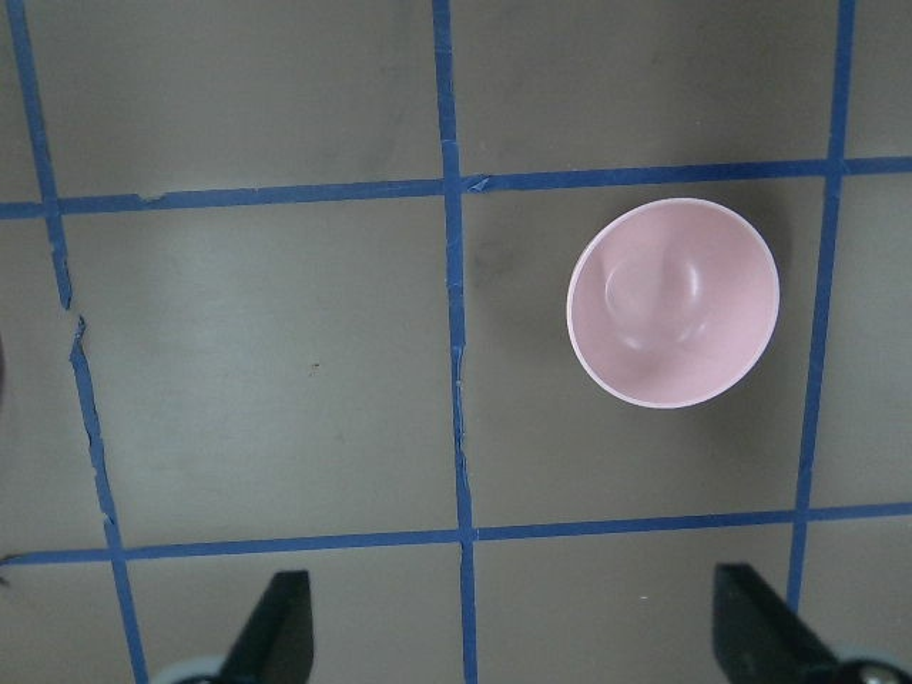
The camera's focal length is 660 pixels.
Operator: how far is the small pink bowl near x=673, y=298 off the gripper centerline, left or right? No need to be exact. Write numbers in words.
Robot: Twelve centimetres right
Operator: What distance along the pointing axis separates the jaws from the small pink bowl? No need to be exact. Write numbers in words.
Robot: Twenty-seven centimetres
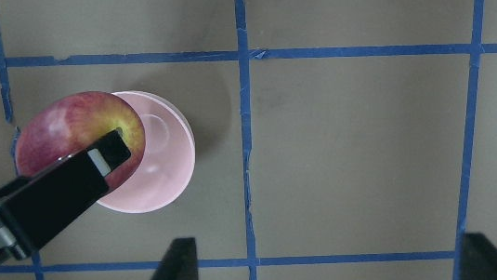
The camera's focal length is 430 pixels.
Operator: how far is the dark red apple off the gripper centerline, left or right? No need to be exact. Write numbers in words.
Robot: Sixteen centimetres left
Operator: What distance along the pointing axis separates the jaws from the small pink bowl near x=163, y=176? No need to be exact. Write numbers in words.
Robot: Twenty-eight centimetres
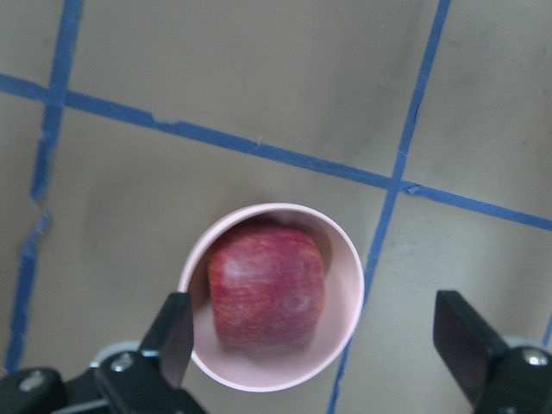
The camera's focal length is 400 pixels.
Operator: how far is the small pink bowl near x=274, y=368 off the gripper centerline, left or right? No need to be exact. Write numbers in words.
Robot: Two centimetres left
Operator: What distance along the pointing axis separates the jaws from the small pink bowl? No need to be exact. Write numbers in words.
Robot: Nine centimetres
